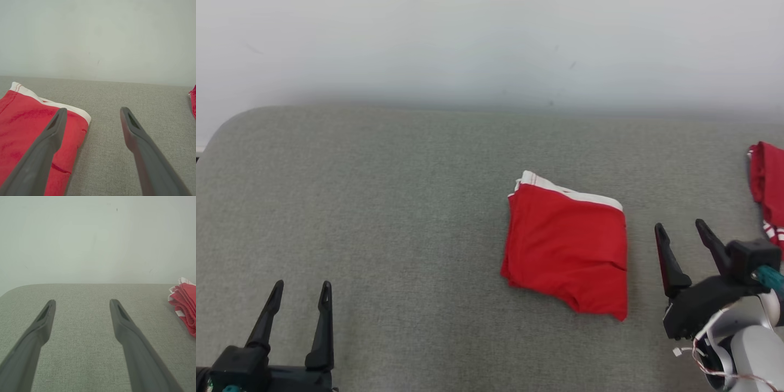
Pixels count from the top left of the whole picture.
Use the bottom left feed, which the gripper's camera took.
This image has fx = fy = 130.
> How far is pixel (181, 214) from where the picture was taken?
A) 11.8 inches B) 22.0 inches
B) 22.0 inches
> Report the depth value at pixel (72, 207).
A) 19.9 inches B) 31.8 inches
A) 19.9 inches
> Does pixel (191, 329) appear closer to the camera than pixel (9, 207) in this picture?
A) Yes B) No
A) Yes
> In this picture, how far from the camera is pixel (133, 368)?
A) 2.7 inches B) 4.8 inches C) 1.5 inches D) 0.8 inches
A) 2.7 inches
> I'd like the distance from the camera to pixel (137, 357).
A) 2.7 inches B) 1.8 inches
A) 2.7 inches
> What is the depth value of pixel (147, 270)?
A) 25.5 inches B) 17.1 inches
A) 25.5 inches
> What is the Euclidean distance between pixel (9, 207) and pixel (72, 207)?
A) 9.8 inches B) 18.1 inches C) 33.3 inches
A) 9.8 inches
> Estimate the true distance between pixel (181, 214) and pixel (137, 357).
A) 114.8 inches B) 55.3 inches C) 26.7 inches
C) 26.7 inches
